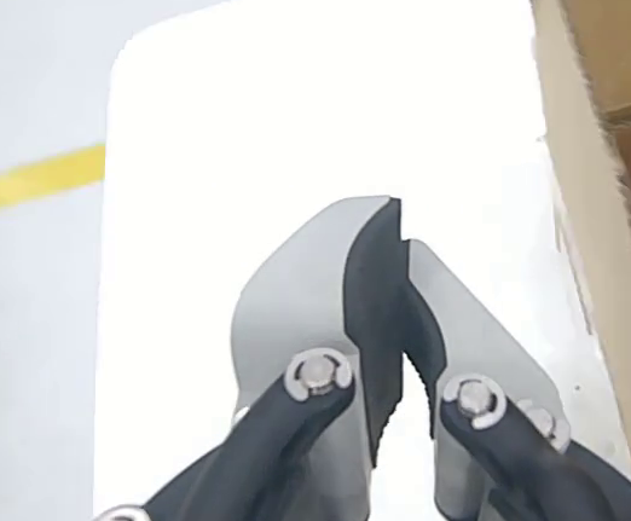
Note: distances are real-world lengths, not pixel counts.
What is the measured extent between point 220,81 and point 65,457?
3.319 ft

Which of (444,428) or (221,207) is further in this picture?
(221,207)

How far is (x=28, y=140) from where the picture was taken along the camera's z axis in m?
1.58

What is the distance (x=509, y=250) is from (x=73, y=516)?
114.6cm

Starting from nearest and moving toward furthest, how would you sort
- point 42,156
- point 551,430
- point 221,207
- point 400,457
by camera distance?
1. point 551,430
2. point 400,457
3. point 221,207
4. point 42,156

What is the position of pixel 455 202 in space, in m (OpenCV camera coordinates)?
(0.104, -0.043, 0.423)

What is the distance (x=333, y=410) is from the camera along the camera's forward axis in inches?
3.48

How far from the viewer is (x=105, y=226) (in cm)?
52.9

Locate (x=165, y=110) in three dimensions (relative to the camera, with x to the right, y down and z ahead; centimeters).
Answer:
(-13.6, -13.6, 54.5)

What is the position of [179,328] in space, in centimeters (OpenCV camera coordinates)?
(-10.6, 5.3, 47.5)

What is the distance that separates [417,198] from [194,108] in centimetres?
22.9

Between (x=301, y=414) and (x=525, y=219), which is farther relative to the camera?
(x=525, y=219)

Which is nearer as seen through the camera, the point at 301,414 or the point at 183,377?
the point at 301,414

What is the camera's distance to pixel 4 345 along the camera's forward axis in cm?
140.5

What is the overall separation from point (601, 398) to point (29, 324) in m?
1.34

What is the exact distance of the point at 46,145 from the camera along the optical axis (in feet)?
5.08

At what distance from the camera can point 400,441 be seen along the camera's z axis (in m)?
0.39

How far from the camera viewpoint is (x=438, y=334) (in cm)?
10.4

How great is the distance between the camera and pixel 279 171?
1.593 ft

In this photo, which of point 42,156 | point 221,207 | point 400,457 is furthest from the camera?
point 42,156

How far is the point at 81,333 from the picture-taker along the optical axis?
1.33 meters

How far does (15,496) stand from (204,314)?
106.5cm
